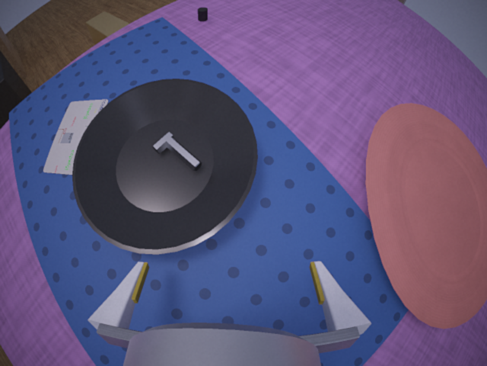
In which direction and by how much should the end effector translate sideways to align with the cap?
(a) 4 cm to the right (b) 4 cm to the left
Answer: (b) 4 cm to the left
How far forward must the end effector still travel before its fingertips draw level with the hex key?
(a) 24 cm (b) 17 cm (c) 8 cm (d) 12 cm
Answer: (c) 8 cm
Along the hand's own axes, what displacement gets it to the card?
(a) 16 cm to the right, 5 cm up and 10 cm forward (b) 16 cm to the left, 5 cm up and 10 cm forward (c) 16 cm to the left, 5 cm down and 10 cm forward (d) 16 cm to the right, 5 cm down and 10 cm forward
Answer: (b) 16 cm to the left, 5 cm up and 10 cm forward
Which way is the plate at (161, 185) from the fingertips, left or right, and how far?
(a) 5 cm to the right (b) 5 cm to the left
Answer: (b) 5 cm to the left
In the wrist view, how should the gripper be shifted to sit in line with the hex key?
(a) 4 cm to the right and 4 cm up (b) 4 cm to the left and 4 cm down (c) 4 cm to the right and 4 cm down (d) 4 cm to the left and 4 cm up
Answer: (d) 4 cm to the left and 4 cm up
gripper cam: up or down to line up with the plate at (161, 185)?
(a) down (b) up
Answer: (b) up
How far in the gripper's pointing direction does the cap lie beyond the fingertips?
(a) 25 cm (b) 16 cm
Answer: (a) 25 cm
